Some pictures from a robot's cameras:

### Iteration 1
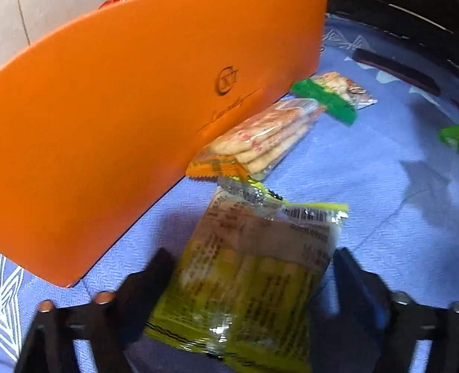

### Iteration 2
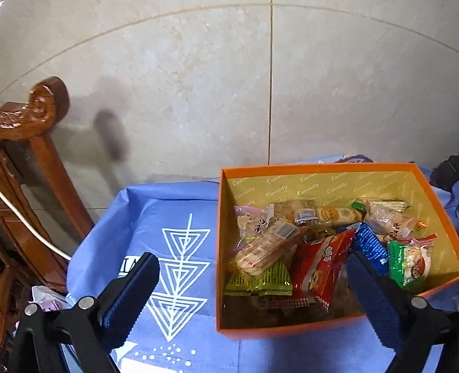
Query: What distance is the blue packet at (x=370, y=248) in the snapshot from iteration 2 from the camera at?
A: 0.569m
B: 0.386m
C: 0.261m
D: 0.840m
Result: C
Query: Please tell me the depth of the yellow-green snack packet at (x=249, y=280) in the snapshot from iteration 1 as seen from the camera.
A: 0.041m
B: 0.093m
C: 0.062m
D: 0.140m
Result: B
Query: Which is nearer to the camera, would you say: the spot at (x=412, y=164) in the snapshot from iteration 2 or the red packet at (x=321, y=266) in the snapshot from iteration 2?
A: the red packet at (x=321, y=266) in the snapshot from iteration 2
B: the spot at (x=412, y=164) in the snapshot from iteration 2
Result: A
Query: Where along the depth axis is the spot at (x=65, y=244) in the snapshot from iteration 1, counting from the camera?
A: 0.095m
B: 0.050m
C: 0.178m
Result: A
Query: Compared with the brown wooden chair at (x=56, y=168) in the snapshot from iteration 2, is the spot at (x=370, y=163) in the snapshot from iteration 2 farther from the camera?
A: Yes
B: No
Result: A
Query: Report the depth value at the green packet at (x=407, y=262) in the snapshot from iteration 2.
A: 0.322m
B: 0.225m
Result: B
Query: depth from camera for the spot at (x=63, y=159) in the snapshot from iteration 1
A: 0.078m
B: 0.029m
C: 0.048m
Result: A
